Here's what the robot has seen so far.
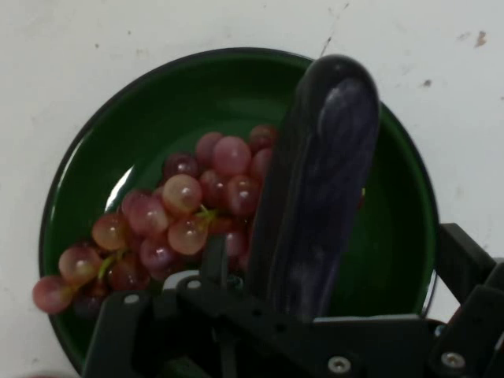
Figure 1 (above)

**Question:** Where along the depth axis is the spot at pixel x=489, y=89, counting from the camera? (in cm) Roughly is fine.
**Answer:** about 30 centimetres

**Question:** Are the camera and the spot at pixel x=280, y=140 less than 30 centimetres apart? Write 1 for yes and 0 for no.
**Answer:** 1

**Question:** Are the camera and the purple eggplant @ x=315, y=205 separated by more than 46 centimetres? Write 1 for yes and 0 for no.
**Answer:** 0

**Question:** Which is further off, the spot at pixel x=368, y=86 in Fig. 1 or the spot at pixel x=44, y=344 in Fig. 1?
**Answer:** the spot at pixel x=44, y=344 in Fig. 1

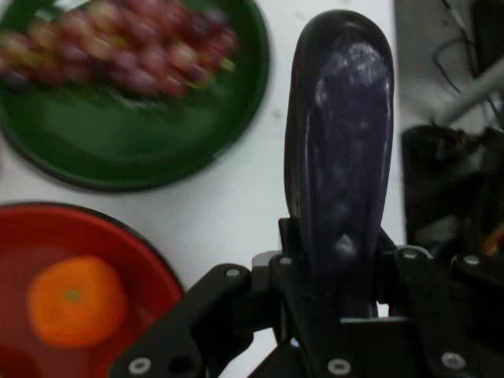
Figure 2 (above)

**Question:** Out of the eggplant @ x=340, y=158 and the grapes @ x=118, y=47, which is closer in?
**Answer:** the eggplant

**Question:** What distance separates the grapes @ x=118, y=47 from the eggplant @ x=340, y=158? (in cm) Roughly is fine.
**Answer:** about 25 centimetres

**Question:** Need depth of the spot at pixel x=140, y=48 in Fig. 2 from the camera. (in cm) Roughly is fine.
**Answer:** about 35 centimetres

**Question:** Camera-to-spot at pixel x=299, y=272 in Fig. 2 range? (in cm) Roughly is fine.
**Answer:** about 14 centimetres

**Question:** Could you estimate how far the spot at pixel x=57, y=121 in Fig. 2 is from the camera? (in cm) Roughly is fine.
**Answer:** about 38 centimetres

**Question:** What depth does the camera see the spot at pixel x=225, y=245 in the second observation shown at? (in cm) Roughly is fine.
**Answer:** about 37 centimetres

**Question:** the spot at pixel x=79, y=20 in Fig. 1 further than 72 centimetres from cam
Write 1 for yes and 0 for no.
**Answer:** 0

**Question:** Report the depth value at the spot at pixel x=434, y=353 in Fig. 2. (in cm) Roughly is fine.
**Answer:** about 10 centimetres

